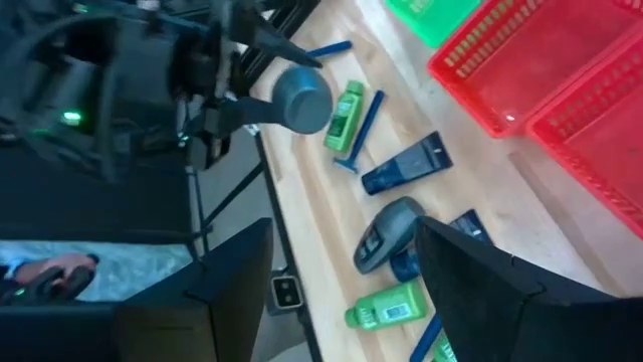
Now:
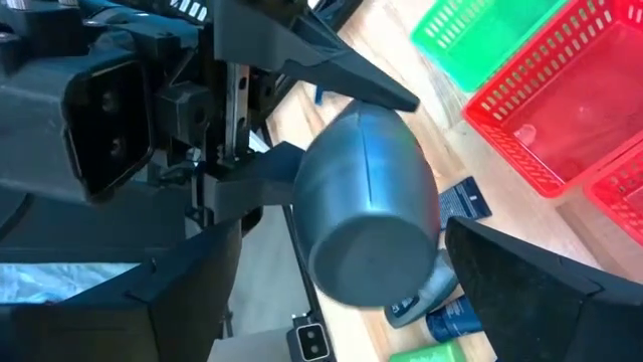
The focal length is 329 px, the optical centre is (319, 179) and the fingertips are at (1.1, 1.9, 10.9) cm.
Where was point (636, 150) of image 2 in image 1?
[571, 90]
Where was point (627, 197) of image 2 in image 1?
[567, 141]
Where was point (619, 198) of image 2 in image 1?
[559, 140]
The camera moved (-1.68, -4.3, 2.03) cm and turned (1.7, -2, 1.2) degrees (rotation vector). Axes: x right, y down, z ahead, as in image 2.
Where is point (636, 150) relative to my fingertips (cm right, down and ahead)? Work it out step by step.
In image 1: (571, 90)
Lens distortion: small
Without the rotation = (571, 90) rotated by (-1.7, 2, -1.2) degrees = (586, 93)
Disparity in y = 93 - 150 = -57 px
Pixels from centre = 93 - 179 = -86 px
Depth = (focal length × move down - pixels from centre × move ahead) / disparity = (329 × (-4.3) - (-86) × 2.03) / (-57) = (-1414.7 - (-174.58)) / (-57) = -1240.12 / (-57) = 21.8 cm
Right of the camera ≈ 21.3 cm
Down from the camera ≈ -1.9 cm
Offset = (right, down, depth) - fingertips = (21.3, -1.9, 21.8) - (1.1, 1.9, 10.9) = (20.2, -3.8, 10.9) cm
Would the fingertips close on that exact spot? no
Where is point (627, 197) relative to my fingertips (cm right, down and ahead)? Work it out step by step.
In image 1: (567, 141)
Lens distortion: small
Without the rotation = (567, 141) rotated by (-1.7, 2, -1.2) degrees = (584, 145)
Disparity in y = 145 - 197 = -52 px
Pixels from centre = 145 - 179 = -34 px
Depth = (focal length × move down - pixels from centre × move ahead) / disparity = (329 × (-4.3) - (-34) × 2.03) / (-52) = (-1414.7 - (-69.02)) / (-52) = -1345.68 / (-52) = 25.9 cm
Right of the camera ≈ 24.6 cm
Down from the camera ≈ 1.4 cm
Offset = (right, down, depth) - fingertips = (24.6, 1.4, 25.9) - (1.1, 1.9, 10.9) = (23.5, -0.5, 15.0) cm
Would the fingertips close on that exact spot? no
